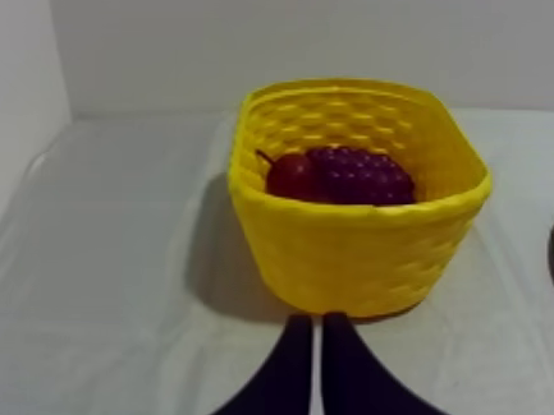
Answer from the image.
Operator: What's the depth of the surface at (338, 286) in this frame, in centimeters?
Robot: Around 34.4 centimeters
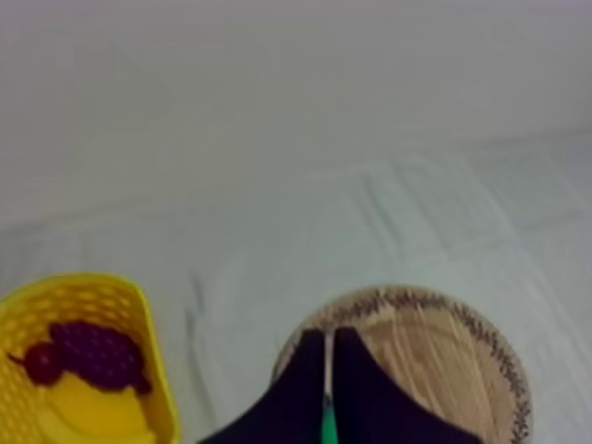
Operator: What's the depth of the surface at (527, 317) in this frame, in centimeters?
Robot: Around 60.5 centimeters
